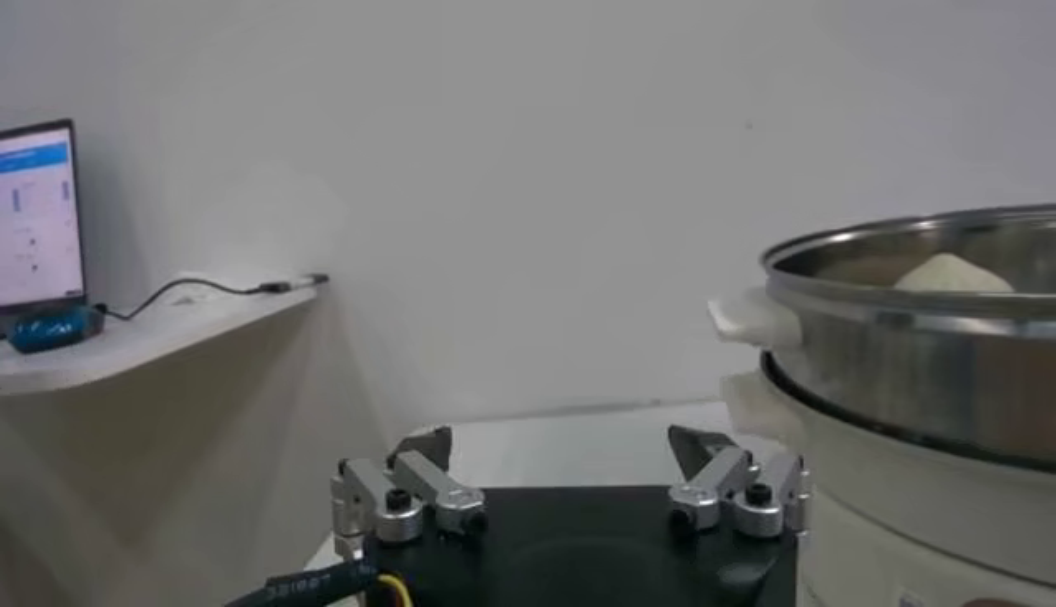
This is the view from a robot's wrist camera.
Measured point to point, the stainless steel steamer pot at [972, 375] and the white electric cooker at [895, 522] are 0.094 m apart.
